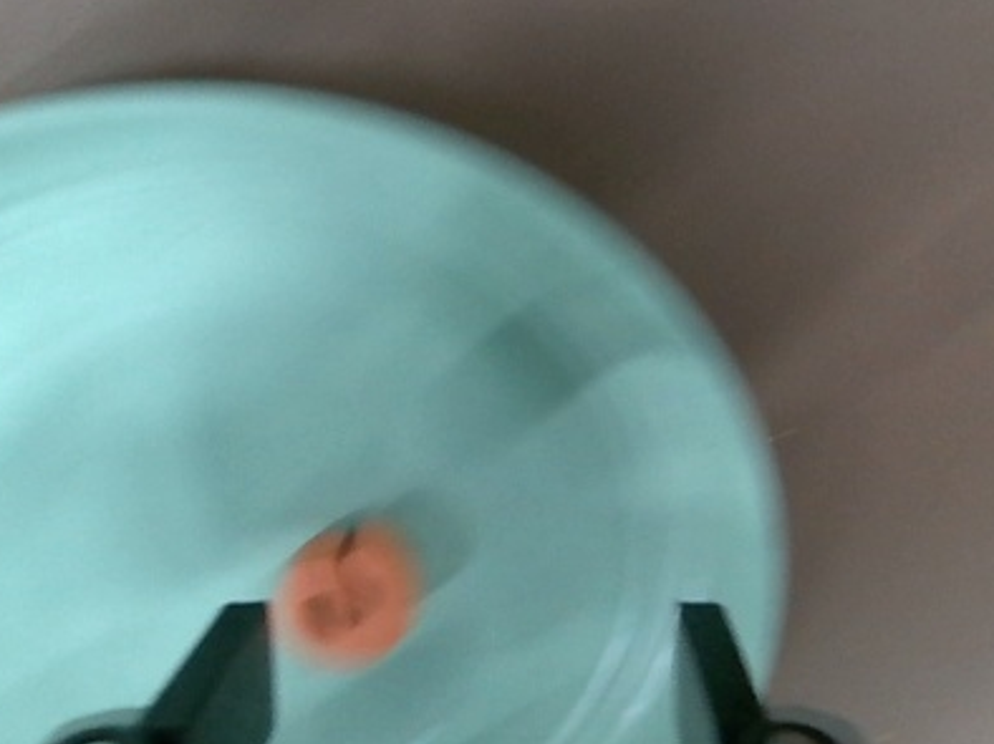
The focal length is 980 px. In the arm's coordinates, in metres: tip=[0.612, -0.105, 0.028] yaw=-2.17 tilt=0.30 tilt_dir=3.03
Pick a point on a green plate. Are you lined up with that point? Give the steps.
Green plate: pixel (81, 351)
Spot straight below the gripper: (461, 552)
Offset right in the picture ≈ -0.062 m
Offset up in the picture ≈ 0.048 m
Picture right, in the arm's axes = (cos(yaw), sin(yaw)) = (cos(-2.17), sin(-2.17)) = (-0.564, -0.826)
Picture up, in the arm's axes = (-sin(yaw), cos(yaw)) = (0.826, -0.564)
Move = offset right * picture right + offset up * picture up = -0.062 * (-0.564, -0.826) + 0.048 * (0.826, -0.564) = (0.075, 0.024) m
Target = tip + move = (0.612, -0.105) + (0.075, 0.024) = (0.687, -0.081) m
Length of the move = sqrt(0.075^2 + 0.024^2) = 0.079 m
Lined up (within 0.02 m)? 0.079 >= 0.02, so no
